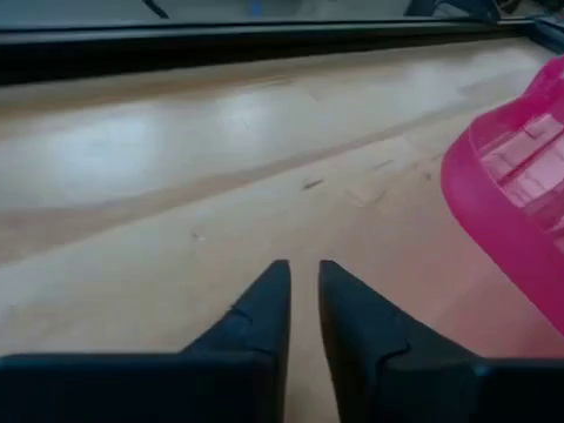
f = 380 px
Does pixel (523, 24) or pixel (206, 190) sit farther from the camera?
Pixel (523, 24)
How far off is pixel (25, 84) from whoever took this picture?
17.0 cm
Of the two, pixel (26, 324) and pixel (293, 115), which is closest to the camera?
Pixel (26, 324)
